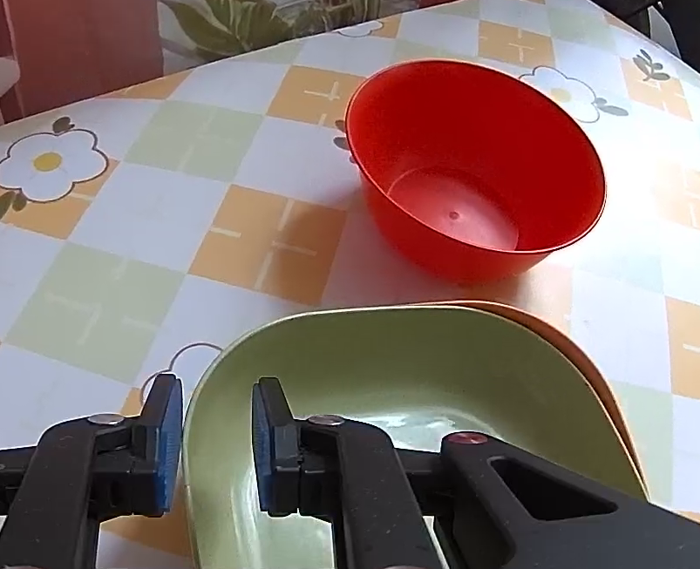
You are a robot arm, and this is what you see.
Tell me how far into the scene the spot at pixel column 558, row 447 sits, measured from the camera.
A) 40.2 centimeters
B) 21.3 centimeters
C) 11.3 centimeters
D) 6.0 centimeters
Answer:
B
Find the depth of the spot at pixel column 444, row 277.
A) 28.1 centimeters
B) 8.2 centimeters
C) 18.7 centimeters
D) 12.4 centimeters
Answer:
A
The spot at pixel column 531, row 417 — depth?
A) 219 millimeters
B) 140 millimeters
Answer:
A
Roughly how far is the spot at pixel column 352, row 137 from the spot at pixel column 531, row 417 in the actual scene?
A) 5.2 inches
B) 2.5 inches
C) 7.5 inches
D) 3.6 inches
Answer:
A
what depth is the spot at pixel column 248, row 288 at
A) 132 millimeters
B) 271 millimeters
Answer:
B
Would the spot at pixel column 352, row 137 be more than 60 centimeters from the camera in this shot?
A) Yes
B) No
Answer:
B
